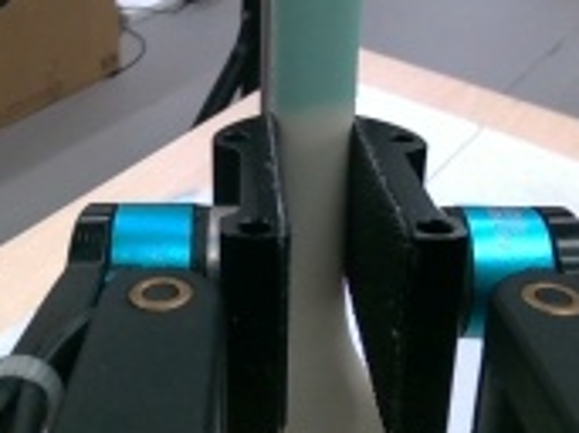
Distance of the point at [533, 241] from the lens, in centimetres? 8.3 cm
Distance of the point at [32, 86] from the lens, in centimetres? 185.0 cm
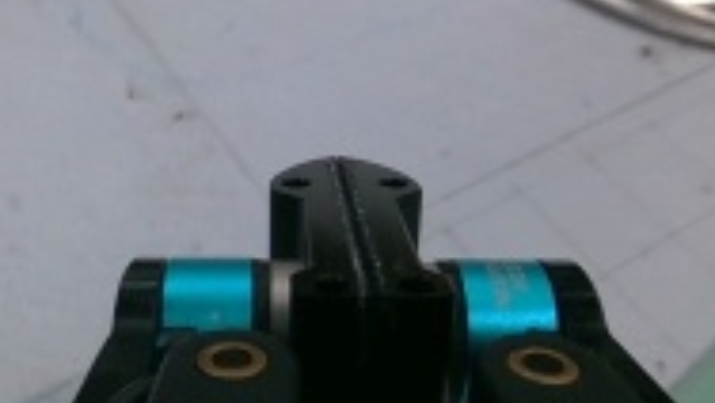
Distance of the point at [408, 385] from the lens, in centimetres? 7.9 cm
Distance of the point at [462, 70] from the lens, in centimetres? 20.0 cm
